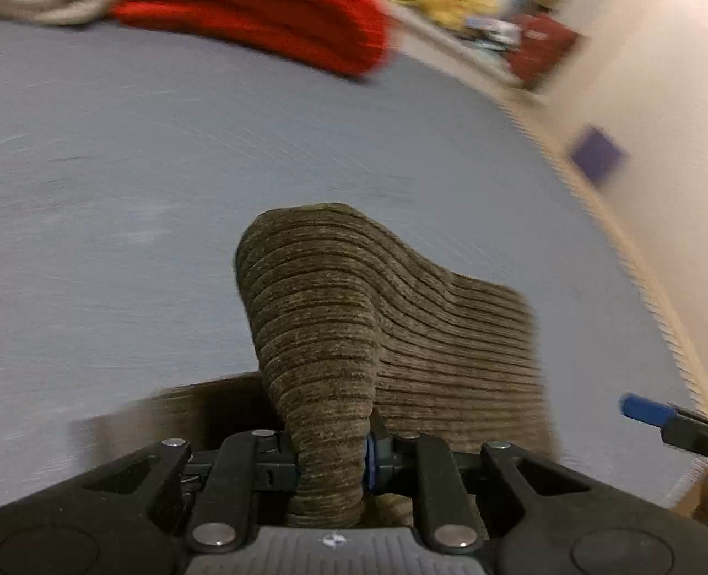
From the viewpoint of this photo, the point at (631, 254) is 101 centimeters away.
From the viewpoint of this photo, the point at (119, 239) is 30 centimeters away.
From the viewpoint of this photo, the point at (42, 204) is 28 centimeters away.
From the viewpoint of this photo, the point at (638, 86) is 129 centimeters away.
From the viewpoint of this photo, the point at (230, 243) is 36 centimeters away.
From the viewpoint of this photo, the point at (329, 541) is 6 centimeters away.
